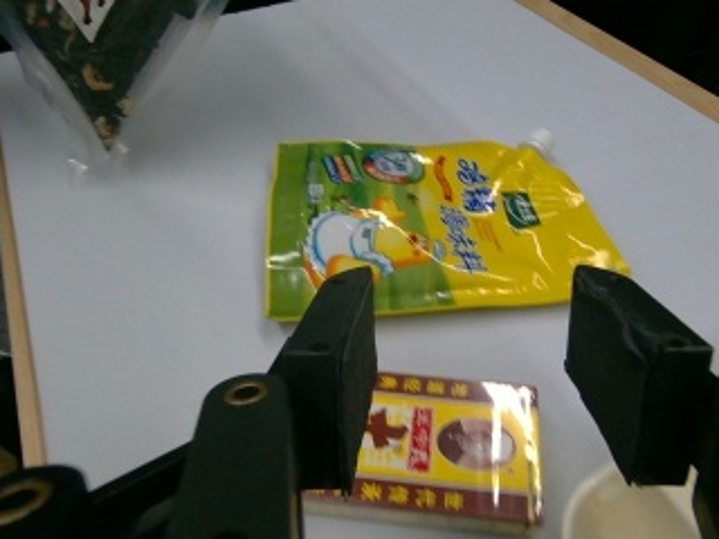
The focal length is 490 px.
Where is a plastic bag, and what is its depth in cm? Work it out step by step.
Location: (466, 218)
Edges: (268, 232), (593, 213)
Size in pixels = √((593 − 268)² + (232 − 213)²) = 326 px
Real size ≈ 20.1 cm
Distance = focal length × real size / size in pixels = 490 × 20.1 / 326 = 30.2 cm
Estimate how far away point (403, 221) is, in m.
0.291
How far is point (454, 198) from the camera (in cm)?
32.3
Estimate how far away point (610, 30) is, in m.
1.597
